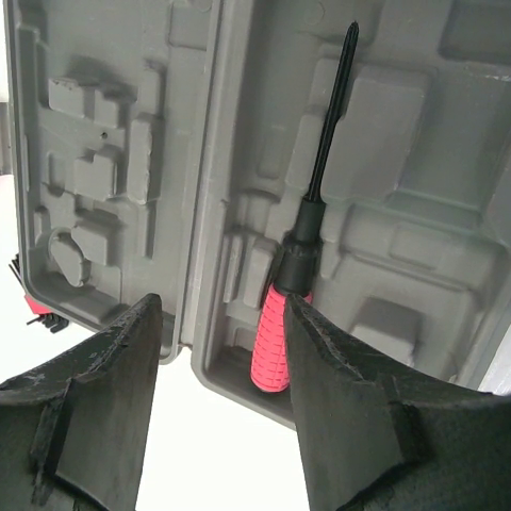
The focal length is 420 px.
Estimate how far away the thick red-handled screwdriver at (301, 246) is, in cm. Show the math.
Actual size ≈ 15.9 cm
Endpoints: (264, 389), (358, 27)
Size in pixels = sqrt((358 - 264)^2 + (389 - 27)^2) = 374 px
Depth = focal length * actual size / size in pixels = 420 * 15.9 / 374 = 17.9 cm
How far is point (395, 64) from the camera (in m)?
0.146
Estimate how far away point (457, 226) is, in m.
0.157
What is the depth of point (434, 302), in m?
0.169
